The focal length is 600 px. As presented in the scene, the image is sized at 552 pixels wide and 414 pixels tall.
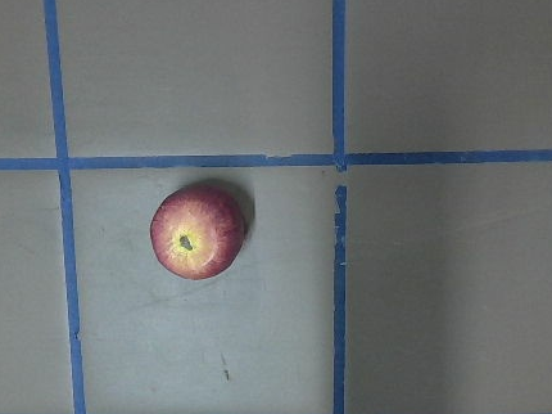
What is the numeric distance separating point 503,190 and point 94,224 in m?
0.356

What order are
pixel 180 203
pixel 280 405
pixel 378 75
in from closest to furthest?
pixel 180 203 → pixel 378 75 → pixel 280 405

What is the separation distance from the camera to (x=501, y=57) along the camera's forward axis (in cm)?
50.1

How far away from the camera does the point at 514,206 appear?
0.515 metres

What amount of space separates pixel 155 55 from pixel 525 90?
30.9 cm

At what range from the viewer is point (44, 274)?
52.9 centimetres

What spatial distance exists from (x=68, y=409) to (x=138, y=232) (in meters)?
0.183

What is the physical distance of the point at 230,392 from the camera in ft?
1.772

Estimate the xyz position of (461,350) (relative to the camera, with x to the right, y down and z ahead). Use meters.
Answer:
(0.166, 0.129, 0.531)

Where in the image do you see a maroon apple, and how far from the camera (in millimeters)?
(198,233), 459 millimeters

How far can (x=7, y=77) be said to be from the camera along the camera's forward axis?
50.9cm

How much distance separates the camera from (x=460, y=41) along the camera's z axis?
19.68 inches

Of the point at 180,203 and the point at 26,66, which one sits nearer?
the point at 180,203

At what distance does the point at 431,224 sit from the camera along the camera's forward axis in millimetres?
518

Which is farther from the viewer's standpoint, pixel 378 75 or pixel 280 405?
pixel 280 405

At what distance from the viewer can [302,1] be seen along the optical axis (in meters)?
0.498

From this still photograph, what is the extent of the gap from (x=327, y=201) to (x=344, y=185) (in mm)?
19

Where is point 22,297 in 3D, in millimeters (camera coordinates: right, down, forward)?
(-230, 82, 532)
